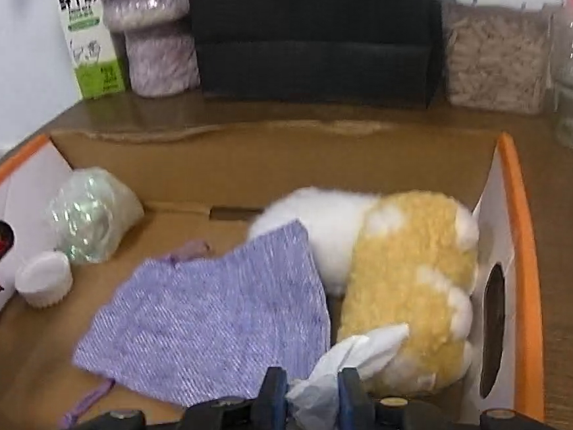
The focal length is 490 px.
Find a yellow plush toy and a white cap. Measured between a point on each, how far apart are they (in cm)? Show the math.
Yellow plush toy: at (414, 258), depth: about 20.9 cm
White cap: at (45, 279), depth: about 28.9 cm
Offset in the image plane: about 22.0 cm
Depth offset = 28.9 - 20.9 = 8.0 cm
Straight-line distance = sqrt(offset in the image plane^2 + depth offset^2) = sqrt(22.0^2 + 8.0^2) = 23.4 cm
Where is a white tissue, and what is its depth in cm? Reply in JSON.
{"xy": [381, 347], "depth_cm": 15.8}
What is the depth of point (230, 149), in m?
0.311
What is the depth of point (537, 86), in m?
0.406
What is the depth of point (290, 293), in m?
0.227
